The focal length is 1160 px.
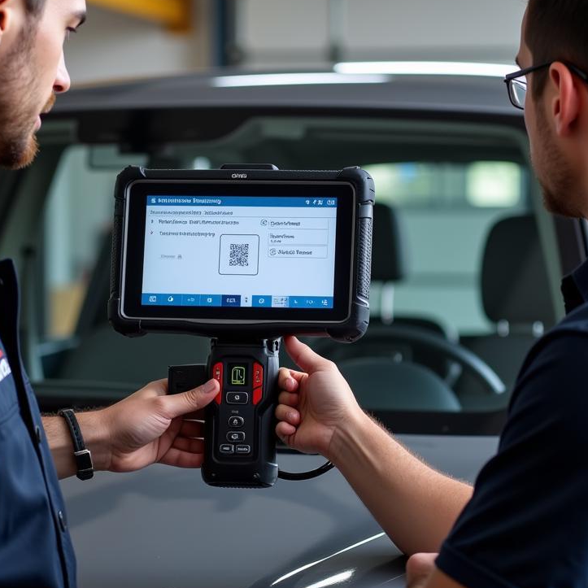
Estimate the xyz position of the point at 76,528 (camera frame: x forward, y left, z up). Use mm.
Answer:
(1810, 337, -363)

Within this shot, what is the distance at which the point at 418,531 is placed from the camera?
5.39ft

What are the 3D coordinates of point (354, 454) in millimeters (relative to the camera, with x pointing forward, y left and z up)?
(1706, -88, -235)

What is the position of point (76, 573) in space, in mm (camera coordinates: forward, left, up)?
(1559, 290, -373)

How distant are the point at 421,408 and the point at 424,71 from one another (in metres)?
0.77

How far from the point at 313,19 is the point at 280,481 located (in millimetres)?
7245

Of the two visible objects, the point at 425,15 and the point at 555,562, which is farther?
the point at 425,15

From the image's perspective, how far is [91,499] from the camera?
1.91 metres

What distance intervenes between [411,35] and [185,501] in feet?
23.5

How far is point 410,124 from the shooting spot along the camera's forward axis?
2.35 m

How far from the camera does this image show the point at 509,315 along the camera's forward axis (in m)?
2.55

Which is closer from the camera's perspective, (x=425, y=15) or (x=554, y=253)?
(x=554, y=253)

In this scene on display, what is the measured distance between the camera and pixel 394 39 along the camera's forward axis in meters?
8.62

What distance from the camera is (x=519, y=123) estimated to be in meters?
2.24

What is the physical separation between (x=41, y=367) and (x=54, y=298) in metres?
7.46

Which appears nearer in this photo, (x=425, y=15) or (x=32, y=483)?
(x=32, y=483)

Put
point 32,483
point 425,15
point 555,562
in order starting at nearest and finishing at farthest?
point 555,562 → point 32,483 → point 425,15

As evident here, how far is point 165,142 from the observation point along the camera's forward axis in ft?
8.17

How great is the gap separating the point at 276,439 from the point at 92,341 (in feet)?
3.25

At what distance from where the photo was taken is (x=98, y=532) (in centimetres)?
179

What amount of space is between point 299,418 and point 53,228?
8820 mm

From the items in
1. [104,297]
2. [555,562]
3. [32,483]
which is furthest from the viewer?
[104,297]

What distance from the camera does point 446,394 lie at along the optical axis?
228 cm
